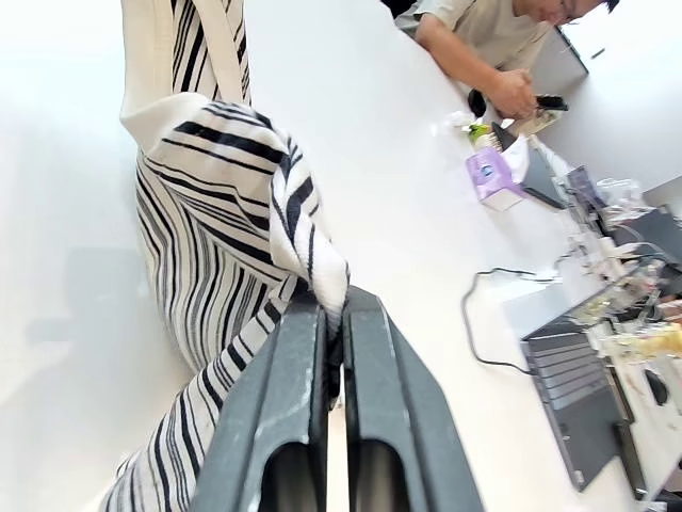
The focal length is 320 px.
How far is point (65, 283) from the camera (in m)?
0.23
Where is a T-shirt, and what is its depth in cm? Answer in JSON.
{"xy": [505, 40], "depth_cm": 101.8}
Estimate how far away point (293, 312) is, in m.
0.07
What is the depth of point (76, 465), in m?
0.20
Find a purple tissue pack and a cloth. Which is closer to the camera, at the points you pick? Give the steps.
Purple tissue pack: pixel (498, 192), depth ≈ 71.8 cm
Cloth: pixel (236, 240), depth ≈ 12.3 cm
Comparison: 12.3 < 71.8
Closer: cloth
